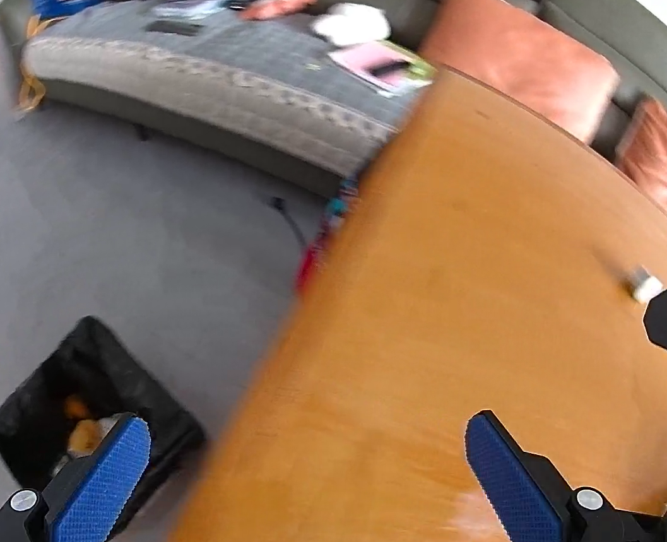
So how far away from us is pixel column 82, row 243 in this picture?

38.9 inches.

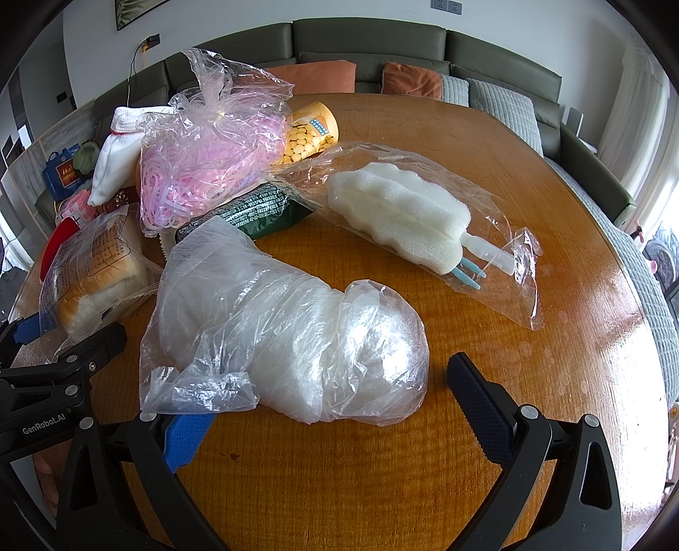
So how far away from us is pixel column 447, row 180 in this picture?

7.9 inches.

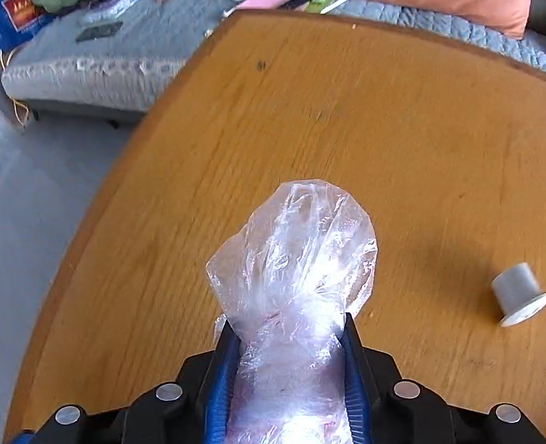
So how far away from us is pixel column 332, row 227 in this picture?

4.9 inches.

